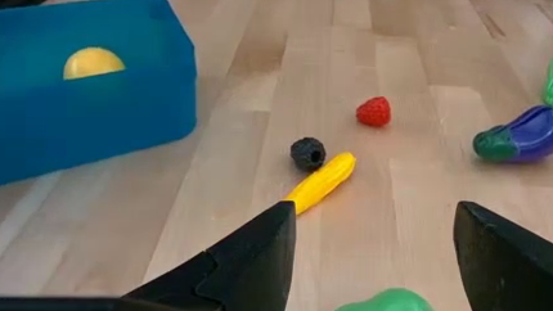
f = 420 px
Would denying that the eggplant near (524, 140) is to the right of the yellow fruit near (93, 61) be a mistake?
yes

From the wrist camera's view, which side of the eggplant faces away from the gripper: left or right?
right

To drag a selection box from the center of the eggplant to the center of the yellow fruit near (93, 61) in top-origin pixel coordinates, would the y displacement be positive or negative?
negative

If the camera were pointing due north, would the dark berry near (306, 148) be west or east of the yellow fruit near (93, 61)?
east

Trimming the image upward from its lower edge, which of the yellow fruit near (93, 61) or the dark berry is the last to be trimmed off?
the yellow fruit

